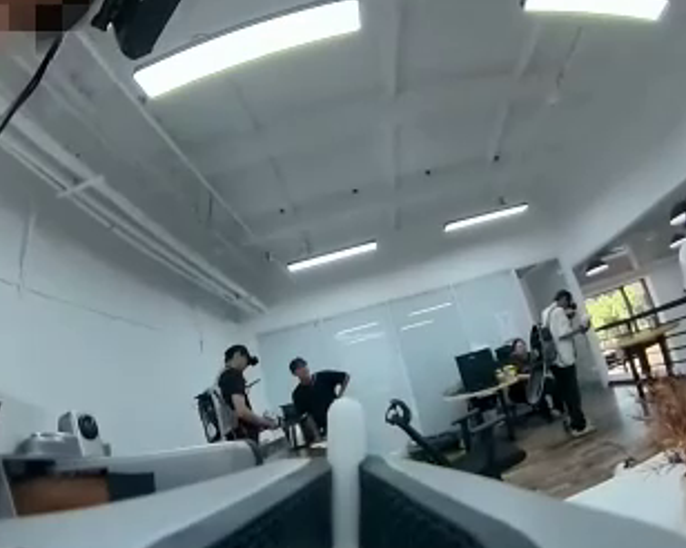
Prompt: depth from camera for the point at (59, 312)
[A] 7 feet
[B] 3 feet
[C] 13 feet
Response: A

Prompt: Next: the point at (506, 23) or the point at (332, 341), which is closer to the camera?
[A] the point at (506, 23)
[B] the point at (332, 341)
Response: A

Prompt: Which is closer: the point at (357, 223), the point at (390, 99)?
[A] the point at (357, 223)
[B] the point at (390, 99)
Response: B

